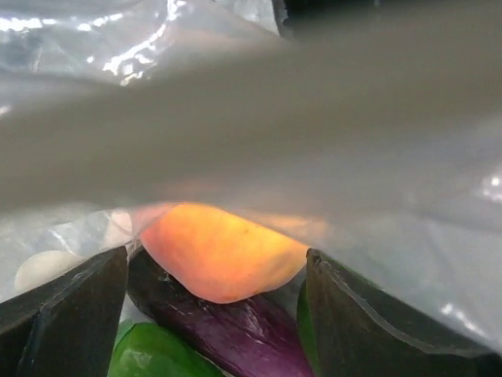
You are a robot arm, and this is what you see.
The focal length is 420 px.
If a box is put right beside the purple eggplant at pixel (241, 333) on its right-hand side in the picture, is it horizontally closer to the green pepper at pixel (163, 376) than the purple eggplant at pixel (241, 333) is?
no
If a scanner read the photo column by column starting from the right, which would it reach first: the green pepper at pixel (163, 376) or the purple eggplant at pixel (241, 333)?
the purple eggplant
